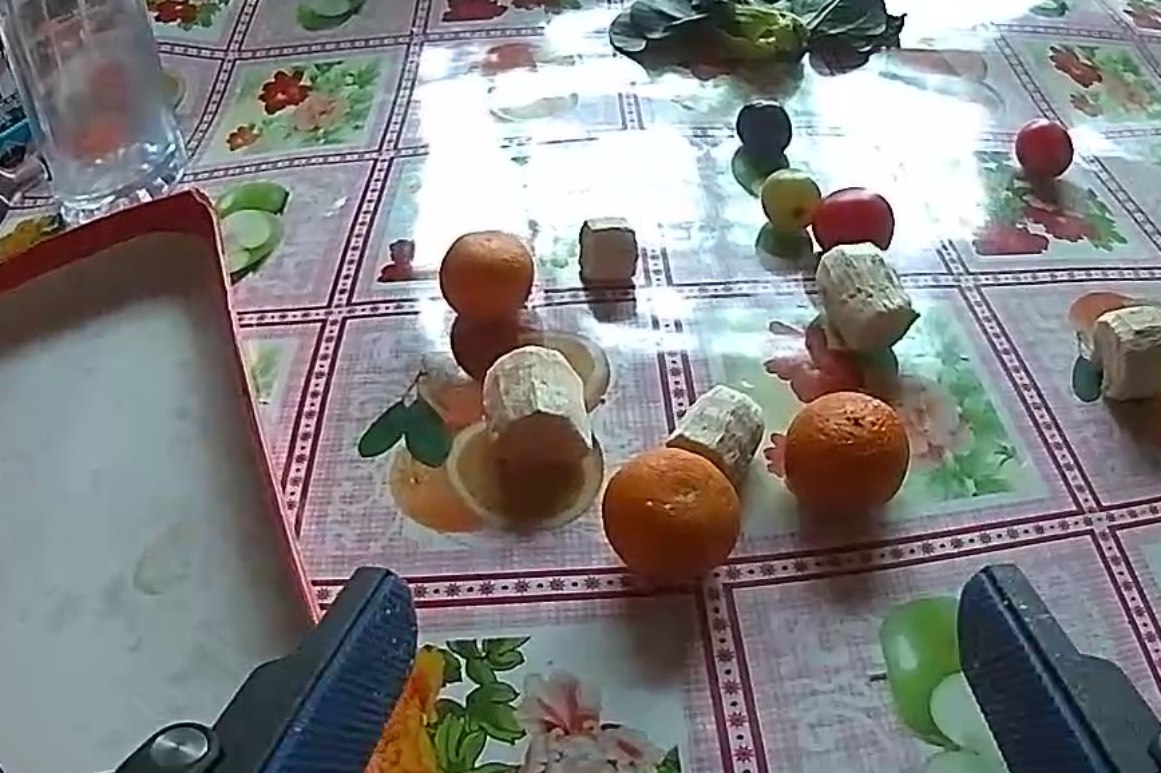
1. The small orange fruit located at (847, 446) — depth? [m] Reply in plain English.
Relative to the camera, the small orange fruit located at (847, 446) sits at a depth of 0.220 m.
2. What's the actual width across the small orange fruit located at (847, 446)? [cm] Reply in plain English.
Edge to edge, the small orange fruit located at (847, 446) spans 3.5 cm.
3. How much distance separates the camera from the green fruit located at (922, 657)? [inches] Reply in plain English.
The green fruit located at (922, 657) appears at a camera distance of 7.9 in.
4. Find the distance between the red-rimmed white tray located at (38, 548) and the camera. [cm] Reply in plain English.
The camera sees the red-rimmed white tray located at (38, 548) at a depth of 20.3 cm.
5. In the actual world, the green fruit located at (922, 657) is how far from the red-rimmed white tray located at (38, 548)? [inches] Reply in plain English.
The Euclidean distance from the green fruit located at (922, 657) to the red-rimmed white tray located at (38, 548) measures 10.8 in.
